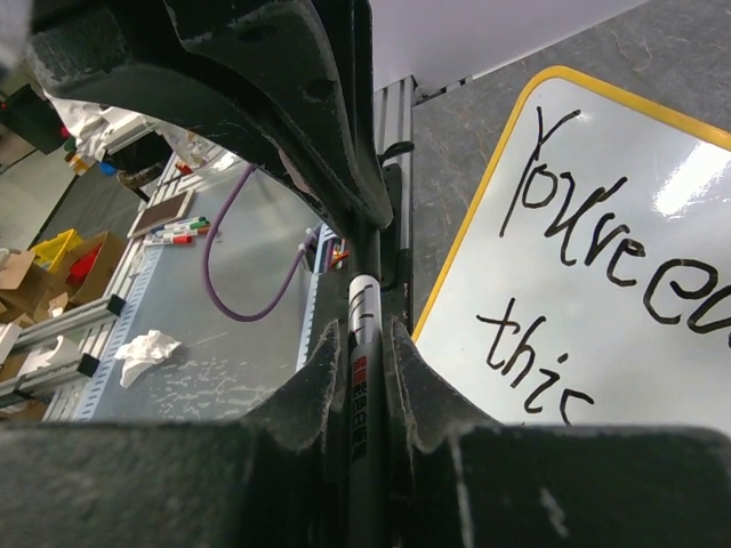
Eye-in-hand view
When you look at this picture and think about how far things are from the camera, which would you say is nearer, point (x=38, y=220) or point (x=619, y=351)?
point (x=619, y=351)
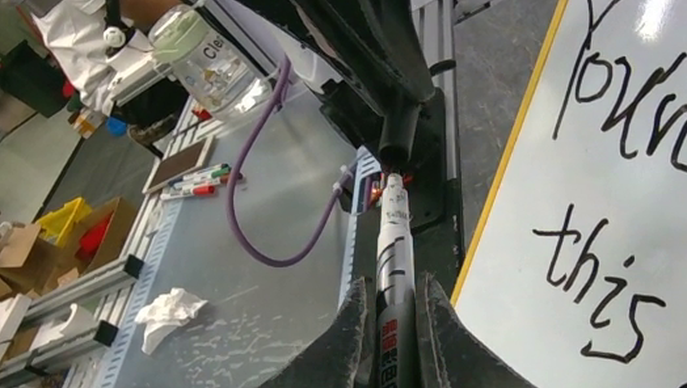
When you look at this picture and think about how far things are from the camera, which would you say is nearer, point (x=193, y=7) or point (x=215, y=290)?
point (x=215, y=290)
